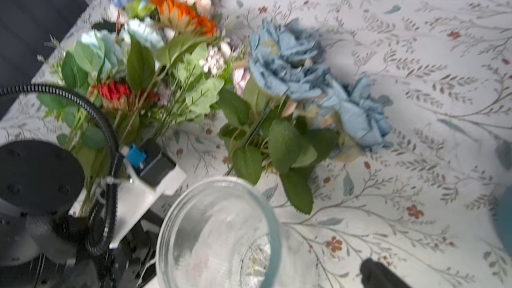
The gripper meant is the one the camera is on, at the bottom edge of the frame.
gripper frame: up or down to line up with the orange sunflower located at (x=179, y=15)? Up
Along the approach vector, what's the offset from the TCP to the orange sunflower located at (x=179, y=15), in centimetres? ~30.8 cm
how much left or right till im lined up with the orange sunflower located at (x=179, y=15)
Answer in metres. Left: 0.073 m
